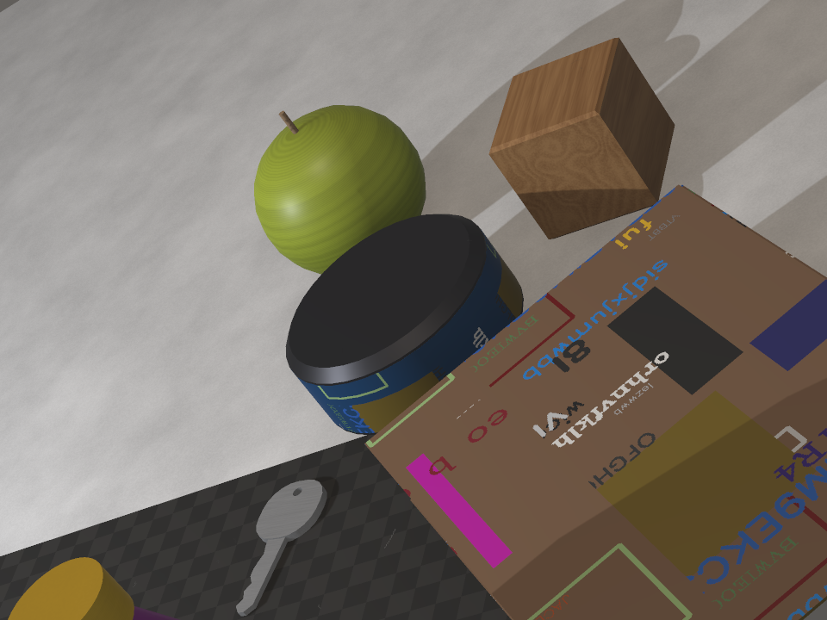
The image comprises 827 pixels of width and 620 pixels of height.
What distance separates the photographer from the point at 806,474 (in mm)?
603

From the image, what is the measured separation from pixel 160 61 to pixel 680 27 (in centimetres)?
37.2

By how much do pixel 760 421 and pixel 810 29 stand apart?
249 millimetres

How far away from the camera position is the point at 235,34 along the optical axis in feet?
3.748

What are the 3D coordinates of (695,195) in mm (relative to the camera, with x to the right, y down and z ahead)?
(94, -38, 734)

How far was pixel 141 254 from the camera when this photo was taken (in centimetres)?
101.3

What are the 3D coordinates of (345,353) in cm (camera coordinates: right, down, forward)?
(-2.4, 1.5, 77.4)

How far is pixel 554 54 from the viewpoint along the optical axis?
0.931 meters

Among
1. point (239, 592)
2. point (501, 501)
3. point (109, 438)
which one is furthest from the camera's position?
point (109, 438)

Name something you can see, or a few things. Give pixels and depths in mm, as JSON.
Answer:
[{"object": "key", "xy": [280, 530], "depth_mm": 777}]

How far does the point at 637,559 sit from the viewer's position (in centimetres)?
61.6

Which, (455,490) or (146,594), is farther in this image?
(146,594)

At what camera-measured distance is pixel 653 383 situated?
67.1cm

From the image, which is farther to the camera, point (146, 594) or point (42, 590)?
point (146, 594)

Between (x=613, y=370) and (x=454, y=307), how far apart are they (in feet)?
0.300

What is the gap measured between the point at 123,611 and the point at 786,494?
0.604 feet

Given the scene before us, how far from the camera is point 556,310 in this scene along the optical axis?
0.730 m

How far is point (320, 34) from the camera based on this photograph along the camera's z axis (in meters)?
1.083
